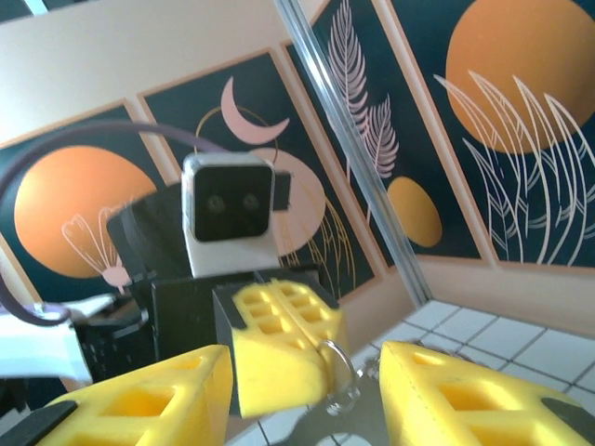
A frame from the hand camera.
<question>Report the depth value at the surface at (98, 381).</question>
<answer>about 11.0 in</answer>
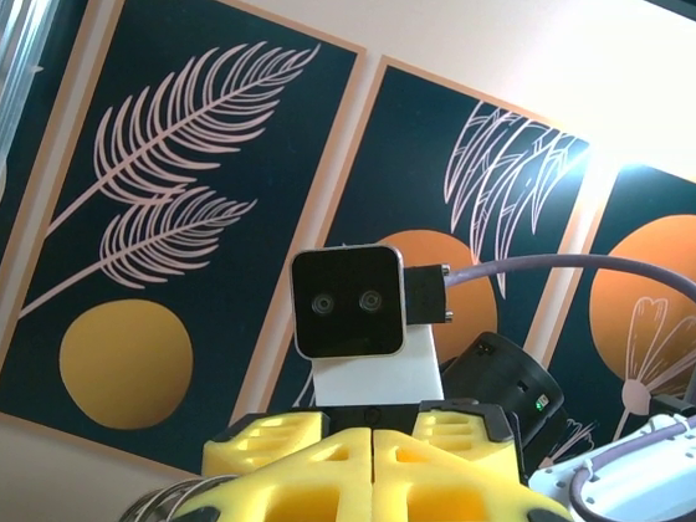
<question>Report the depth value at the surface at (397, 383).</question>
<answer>about 7.4 in</answer>
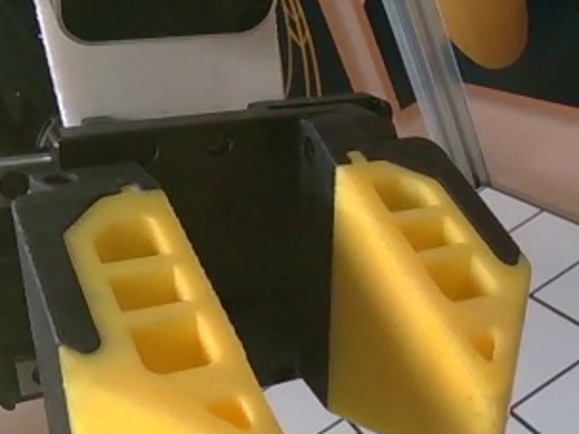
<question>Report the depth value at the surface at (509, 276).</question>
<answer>about 5.3 in</answer>
